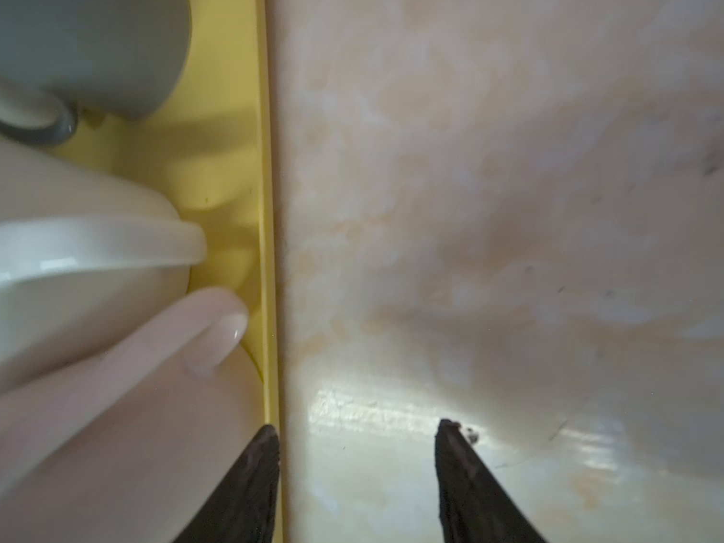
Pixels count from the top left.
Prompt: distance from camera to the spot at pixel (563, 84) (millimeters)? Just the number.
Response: 106

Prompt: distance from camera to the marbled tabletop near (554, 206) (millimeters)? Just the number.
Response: 110

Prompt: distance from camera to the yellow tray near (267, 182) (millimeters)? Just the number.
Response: 145

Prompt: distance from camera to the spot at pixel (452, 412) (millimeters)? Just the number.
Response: 130

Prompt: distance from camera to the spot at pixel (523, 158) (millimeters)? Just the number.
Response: 112

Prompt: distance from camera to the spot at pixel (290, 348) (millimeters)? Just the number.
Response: 150

